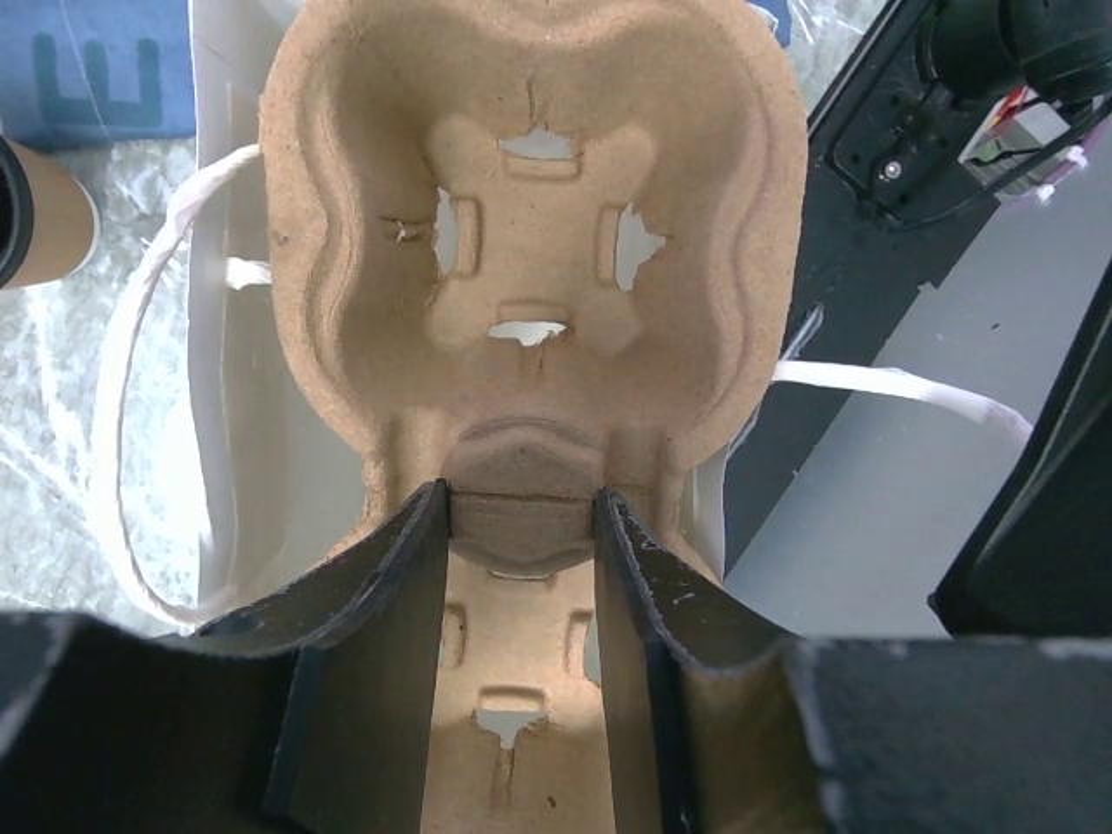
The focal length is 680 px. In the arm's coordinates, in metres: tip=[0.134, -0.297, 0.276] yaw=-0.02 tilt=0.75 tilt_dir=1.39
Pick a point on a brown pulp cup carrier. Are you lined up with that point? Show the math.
Brown pulp cup carrier: at (395, 99)
Where the gripper would land if lowered vertically: (526, 502)
Gap right in the picture ≈ -0.028 m
Gap up in the picture ≈ 0.085 m
Picture right, in the arm's axes = (cos(yaw), sin(yaw)) = (cos(-0.02), sin(-0.02)) = (1.000, -0.020)
Picture up, in the arm's axes = (-sin(yaw), cos(yaw)) = (0.020, 1.000)
Move = gap right × picture right + gap up × picture up = -0.028 × (1.000, -0.020) + 0.085 × (0.020, 1.000) = (-0.026, 0.086) m
New position = tip + move = (0.134, -0.297) + (-0.026, 0.086) = (0.108, -0.211) m
Length of the move = √((-0.026)² + 0.086²) = 0.090 m
Lined up (within 0.02 m)? 0.090 ≥ 0.02, so no
